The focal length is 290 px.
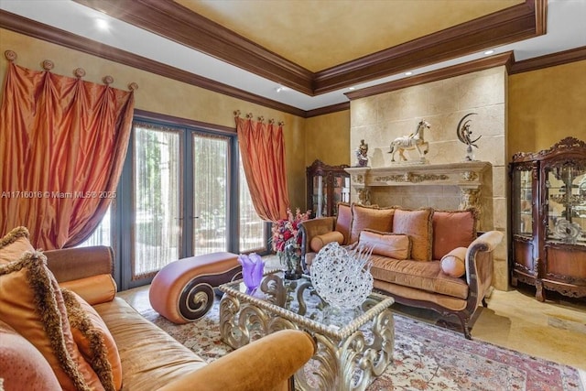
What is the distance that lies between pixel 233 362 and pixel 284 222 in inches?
87.6

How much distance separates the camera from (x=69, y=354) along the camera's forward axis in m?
0.88

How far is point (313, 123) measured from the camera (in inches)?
236

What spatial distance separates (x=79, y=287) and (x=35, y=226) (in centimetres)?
137

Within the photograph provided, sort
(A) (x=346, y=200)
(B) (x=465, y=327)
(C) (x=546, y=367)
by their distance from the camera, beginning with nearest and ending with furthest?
(C) (x=546, y=367)
(B) (x=465, y=327)
(A) (x=346, y=200)

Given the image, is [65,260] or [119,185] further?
[119,185]

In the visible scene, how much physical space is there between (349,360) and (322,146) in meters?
4.63

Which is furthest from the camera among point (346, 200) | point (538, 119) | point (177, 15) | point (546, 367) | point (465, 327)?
point (346, 200)

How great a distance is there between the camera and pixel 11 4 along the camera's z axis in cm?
259

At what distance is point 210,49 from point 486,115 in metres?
3.57

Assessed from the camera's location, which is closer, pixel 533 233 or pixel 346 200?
pixel 533 233

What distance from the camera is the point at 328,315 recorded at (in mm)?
2000

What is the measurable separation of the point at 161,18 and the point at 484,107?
3.97 m

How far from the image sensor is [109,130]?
330 centimetres

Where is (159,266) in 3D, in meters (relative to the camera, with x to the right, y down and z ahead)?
(-1.83, 0.98, 3.99)

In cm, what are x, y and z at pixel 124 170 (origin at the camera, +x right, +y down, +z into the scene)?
(-209, -31, 360)

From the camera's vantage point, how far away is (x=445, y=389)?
1847 mm

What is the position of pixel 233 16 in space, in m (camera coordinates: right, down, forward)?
(-0.65, -1.96, 3.20)

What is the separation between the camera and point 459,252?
2748mm

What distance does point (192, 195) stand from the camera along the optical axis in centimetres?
431

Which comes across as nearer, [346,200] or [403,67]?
[403,67]

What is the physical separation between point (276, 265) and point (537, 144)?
12.9 feet

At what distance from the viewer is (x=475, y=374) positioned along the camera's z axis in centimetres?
200
